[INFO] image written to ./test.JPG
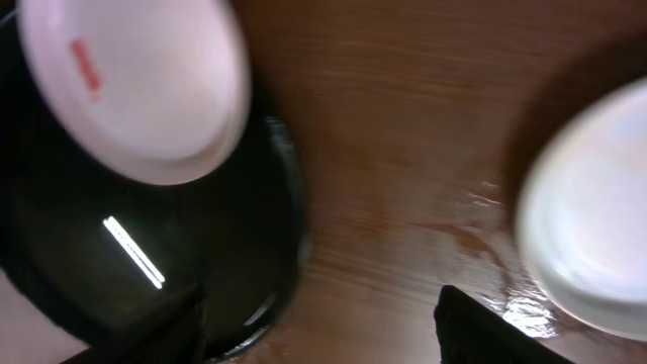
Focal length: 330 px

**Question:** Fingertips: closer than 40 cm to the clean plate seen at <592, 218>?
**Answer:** Yes

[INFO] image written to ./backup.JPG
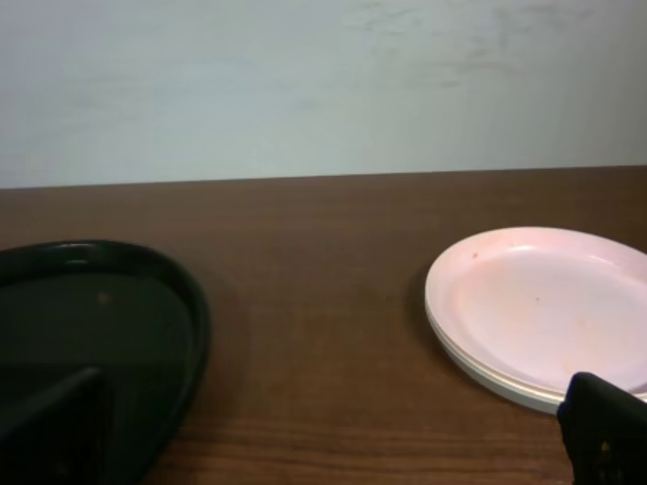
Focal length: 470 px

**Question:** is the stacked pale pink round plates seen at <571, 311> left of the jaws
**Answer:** No

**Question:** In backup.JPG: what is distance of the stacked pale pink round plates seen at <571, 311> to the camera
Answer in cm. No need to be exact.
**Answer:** 35 cm

